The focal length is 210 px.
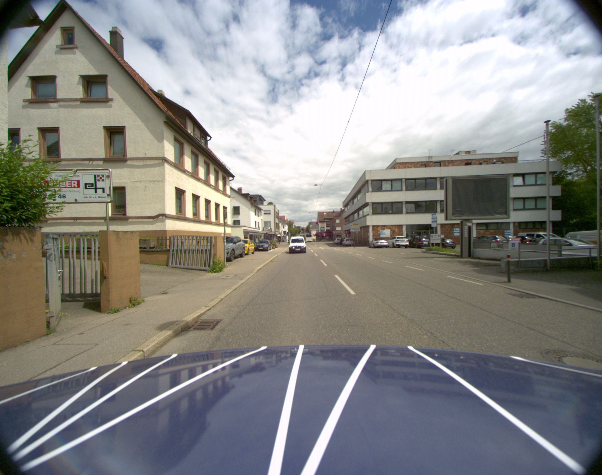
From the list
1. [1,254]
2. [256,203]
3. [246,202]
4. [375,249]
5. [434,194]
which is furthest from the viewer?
[256,203]

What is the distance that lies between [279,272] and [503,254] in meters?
12.6

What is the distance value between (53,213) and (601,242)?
1543 cm

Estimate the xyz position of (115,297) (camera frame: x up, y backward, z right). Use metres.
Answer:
(-1.18, -4.34, -3.83)

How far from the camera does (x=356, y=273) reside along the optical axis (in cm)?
985

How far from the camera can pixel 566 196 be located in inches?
1319

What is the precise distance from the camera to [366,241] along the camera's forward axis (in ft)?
122

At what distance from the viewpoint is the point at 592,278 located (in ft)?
22.9

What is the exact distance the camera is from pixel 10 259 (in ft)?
9.18

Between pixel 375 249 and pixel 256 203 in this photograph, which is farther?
pixel 256 203

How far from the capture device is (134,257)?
4.85 meters

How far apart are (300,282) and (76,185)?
6.51m

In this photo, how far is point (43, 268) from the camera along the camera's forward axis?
322cm

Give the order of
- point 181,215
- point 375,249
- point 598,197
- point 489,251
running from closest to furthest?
point 598,197 → point 181,215 → point 489,251 → point 375,249

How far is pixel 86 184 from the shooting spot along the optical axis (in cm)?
438

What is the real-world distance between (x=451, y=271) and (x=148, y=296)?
467 inches

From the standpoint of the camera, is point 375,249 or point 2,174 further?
point 375,249

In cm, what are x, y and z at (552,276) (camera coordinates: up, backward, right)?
(-131, -756, 895)

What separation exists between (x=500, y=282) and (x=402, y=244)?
70.2 ft

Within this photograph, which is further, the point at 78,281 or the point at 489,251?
the point at 489,251

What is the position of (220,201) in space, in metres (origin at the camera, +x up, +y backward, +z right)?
(3.28, -18.16, -7.03)

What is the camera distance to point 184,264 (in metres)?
10.0

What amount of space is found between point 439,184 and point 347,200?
2468cm
